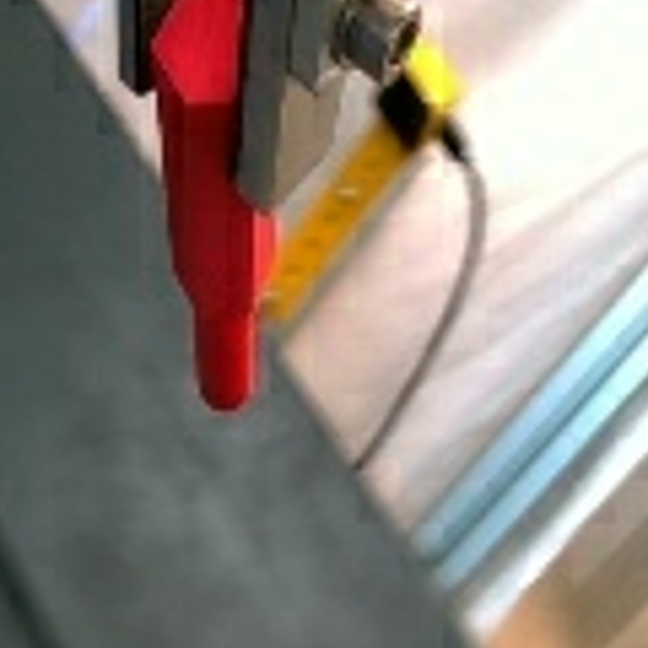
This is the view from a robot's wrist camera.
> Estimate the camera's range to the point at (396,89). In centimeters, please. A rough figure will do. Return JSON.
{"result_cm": 57}
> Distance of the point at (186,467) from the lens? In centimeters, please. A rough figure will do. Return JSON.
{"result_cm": 52}
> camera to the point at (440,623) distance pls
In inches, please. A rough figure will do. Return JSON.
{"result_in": 21}
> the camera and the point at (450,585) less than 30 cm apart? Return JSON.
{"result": false}
